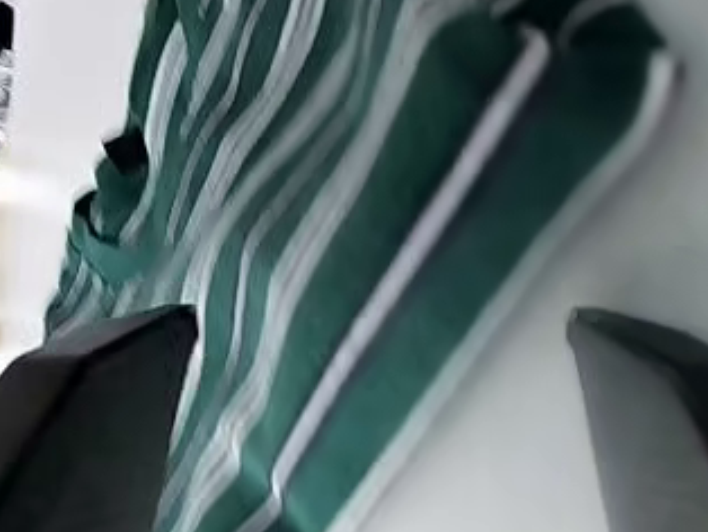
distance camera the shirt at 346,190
Somewhere near 13.3 centimeters.
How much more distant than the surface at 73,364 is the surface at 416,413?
The surface at 416,413 is 5.4 centimeters farther back.
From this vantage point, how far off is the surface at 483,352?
It's about 11.6 centimeters away.
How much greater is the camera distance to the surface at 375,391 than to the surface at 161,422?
3.5 centimeters more distance.
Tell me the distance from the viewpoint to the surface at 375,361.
That's 12.5 centimeters.
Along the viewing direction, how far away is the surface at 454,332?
Close to 11.4 centimeters.
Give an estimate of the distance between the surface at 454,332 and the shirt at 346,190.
The distance is about 3.7 centimeters.
